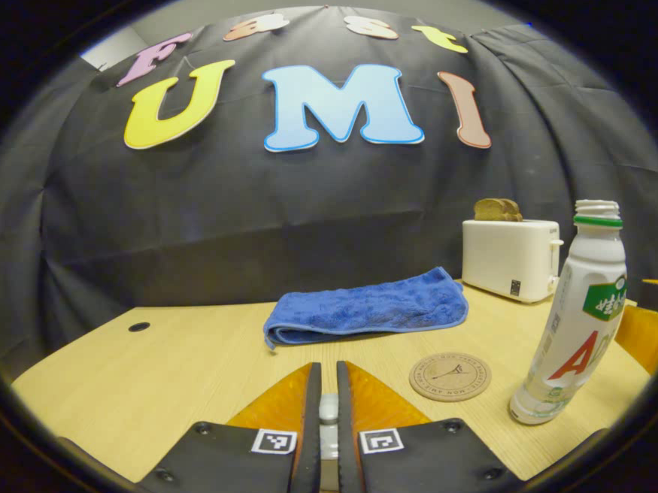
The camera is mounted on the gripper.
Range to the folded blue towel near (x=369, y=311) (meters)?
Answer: The folded blue towel near (x=369, y=311) appears at a camera distance of 0.391 meters.
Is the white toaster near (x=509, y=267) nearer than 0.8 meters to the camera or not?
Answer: Yep.
